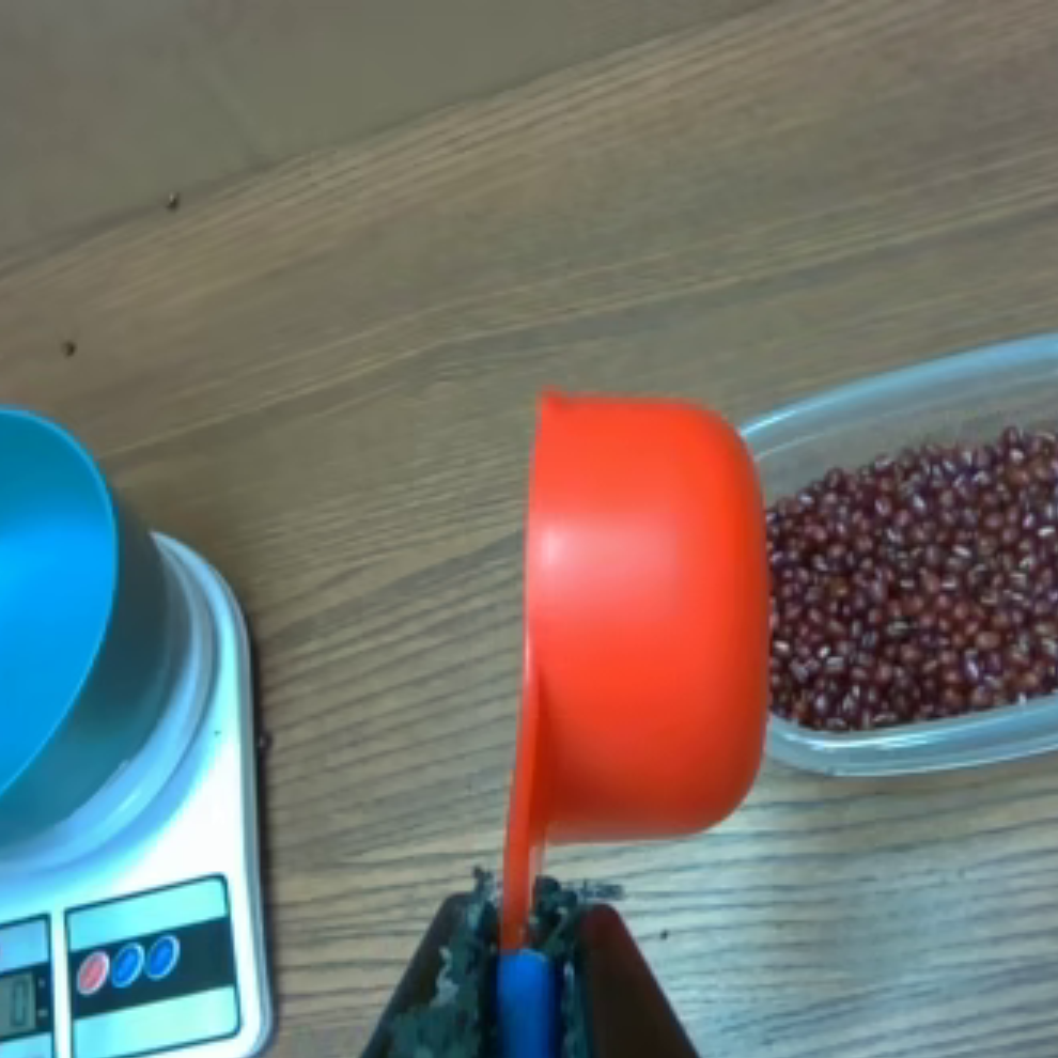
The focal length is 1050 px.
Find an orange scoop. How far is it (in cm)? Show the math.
Position in the image: (642, 710)
Edge pixels: (523, 670), (763, 686)
Apparent size = sqrt((763 - 523)^2 + (686 - 670)^2) = 241 px
Actual size ≈ 2.2 cm
Depth = focal length * actual size / apparent size = 1050 * 2.2 / 241 = 9.6 cm
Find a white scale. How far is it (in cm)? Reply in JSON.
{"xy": [72, 957], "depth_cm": 37.7}
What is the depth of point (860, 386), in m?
0.326
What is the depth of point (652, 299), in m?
0.453
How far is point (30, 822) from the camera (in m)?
0.342
